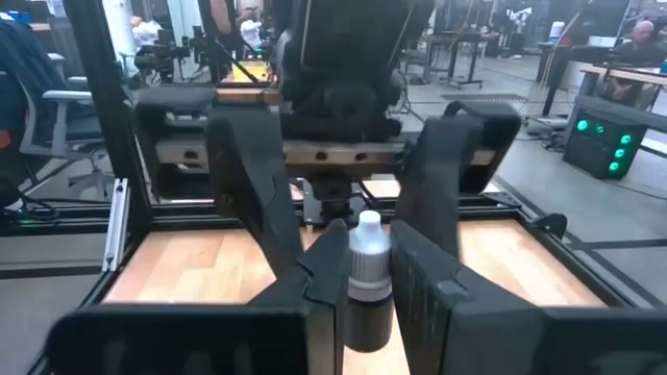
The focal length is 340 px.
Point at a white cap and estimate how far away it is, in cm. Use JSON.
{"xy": [369, 288], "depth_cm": 9.7}
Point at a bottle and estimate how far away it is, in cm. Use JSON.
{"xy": [369, 311], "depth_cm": 10.0}
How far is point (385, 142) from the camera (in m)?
0.179
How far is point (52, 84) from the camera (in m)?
2.035
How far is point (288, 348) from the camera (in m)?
0.036
